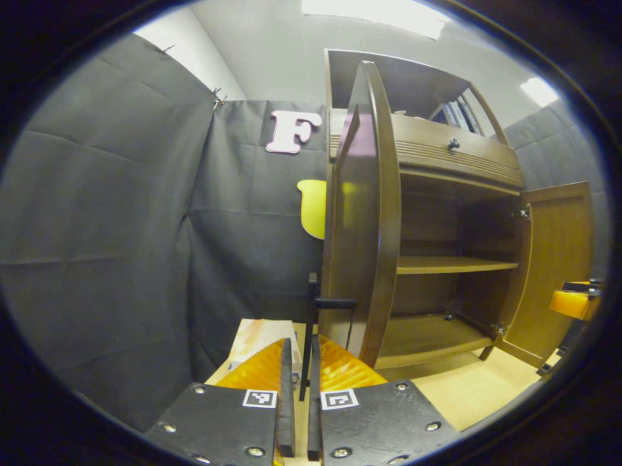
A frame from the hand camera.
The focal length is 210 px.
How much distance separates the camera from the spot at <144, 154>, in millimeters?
Measured from the camera, the spot at <144, 154> is 551 mm away.
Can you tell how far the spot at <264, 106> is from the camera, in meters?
The camera sees the spot at <264, 106> at a depth of 1.074 m.
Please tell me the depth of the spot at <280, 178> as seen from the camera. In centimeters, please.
The spot at <280, 178> lies at roughly 102.7 cm from the camera.
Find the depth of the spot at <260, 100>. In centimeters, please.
The spot at <260, 100> has a depth from the camera of 108.9 cm.
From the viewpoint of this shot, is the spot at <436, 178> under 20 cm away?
Nope
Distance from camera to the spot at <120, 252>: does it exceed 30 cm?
Yep
